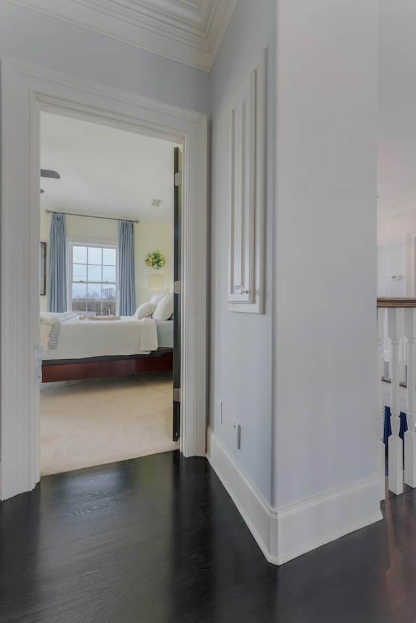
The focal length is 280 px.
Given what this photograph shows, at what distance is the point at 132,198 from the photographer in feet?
16.3

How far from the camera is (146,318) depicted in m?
3.58

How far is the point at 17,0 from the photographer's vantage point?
146 cm

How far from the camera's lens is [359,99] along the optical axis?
127 cm

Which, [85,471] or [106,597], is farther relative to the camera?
[85,471]

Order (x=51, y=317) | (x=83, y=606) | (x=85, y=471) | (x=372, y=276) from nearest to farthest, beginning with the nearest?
(x=83, y=606), (x=372, y=276), (x=85, y=471), (x=51, y=317)

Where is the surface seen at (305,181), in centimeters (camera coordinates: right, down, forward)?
(40, -53, 116)

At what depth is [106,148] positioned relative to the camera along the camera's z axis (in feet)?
10.8

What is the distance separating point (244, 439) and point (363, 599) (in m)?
0.65

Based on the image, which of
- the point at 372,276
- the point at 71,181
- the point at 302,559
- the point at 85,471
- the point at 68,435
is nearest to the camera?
the point at 302,559

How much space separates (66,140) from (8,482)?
129 inches

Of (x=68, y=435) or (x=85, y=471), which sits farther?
(x=68, y=435)

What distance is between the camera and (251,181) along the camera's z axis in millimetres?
1262

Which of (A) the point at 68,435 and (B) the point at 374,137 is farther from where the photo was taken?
(A) the point at 68,435

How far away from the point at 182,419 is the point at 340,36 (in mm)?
2148

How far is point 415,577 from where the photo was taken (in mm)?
1032

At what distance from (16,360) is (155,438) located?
110cm

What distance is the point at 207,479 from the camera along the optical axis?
5.36 ft

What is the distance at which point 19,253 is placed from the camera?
150 centimetres

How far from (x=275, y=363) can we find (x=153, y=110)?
1.65 metres

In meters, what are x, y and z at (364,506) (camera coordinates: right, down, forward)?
(0.71, 0.89, 1.30)

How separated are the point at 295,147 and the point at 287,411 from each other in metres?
1.05

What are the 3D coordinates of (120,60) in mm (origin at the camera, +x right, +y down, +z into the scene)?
(-509, -1460, 1660)
